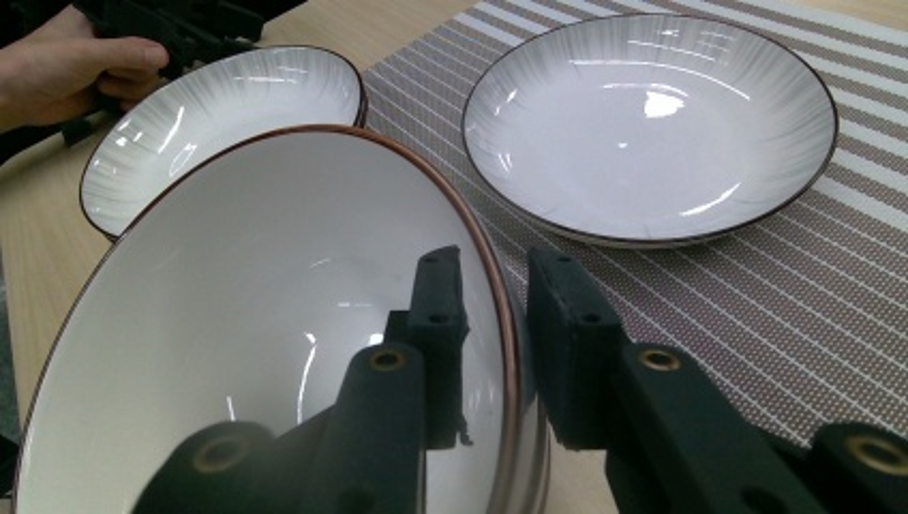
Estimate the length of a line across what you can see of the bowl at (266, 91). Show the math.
Actual size ≈ 18.2 cm
Edges: (82, 187), (350, 64)
Size in pixels = √((350 − 82)² + (187 − 64)²) = 295 px
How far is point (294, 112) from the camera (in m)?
0.333
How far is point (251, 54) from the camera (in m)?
0.338
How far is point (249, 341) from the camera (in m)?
0.188
